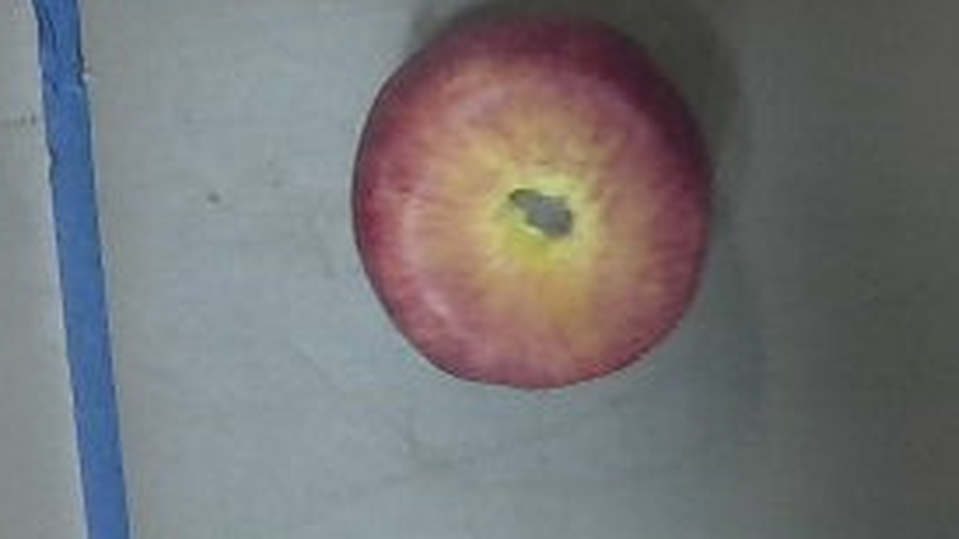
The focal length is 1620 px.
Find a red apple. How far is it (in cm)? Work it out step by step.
Location: (530, 162)
Endpoints: (532, 19), (532, 386)
Size in the image = 386 - 19 = 367 px
Physical size ≈ 7.3 cm
Distance from the camera = focal length × physical size / size in the image = 1620 × 7.3 / 367 = 32.2 cm
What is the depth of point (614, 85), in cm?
31.7
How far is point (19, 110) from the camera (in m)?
0.36
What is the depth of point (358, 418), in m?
0.38
